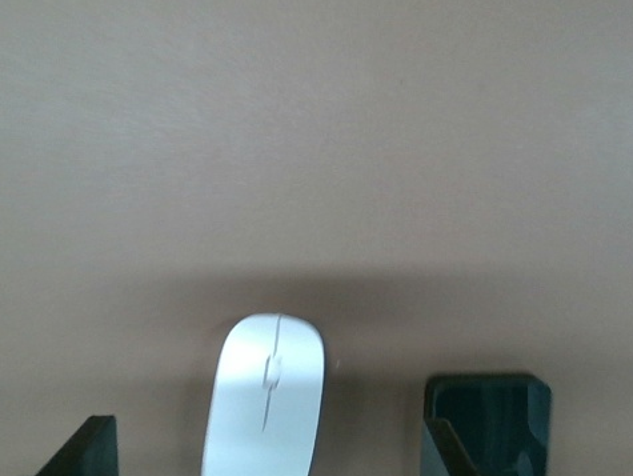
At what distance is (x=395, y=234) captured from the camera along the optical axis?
0.997ft

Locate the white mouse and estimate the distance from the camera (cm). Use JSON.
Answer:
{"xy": [265, 414], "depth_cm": 28.0}

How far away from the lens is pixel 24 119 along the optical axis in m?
0.269

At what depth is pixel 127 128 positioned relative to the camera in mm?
277

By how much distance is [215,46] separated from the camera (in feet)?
0.917

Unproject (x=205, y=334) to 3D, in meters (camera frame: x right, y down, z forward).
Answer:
(-0.063, 0.055, 0.294)

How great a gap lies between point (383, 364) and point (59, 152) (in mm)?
219

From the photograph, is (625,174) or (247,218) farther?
(625,174)

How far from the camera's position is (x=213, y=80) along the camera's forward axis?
281 millimetres

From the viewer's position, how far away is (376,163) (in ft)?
0.978

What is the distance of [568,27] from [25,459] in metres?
0.401

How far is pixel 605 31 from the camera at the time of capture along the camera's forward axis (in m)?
0.310

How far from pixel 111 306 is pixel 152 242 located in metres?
0.043

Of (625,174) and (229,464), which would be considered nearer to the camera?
(229,464)

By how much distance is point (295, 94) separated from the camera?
0.288m

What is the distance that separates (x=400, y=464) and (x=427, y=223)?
0.149 meters

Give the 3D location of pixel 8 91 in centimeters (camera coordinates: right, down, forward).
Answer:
(-16.3, -7.8, 26.7)
